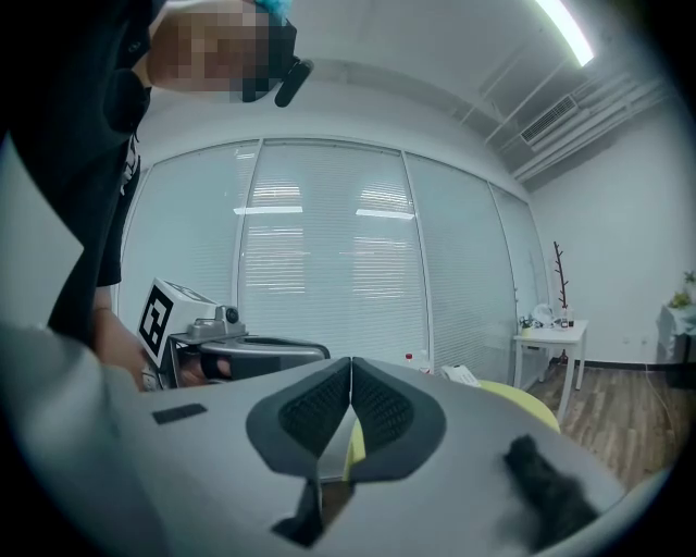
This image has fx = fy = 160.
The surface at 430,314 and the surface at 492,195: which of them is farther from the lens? Given the surface at 430,314 and the surface at 492,195, the farther one from the lens is the surface at 492,195.
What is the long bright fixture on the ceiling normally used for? Lighting the room
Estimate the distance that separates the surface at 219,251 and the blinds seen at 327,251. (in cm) The real-world distance between the surface at 219,251 and the blinds seen at 327,251 is approximately 62.3 cm.
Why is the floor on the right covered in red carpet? It isn't; the floor looks like brown wood.
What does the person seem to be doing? The person seems to be holding a hand-held gripper device, perhaps to record a demonstration.
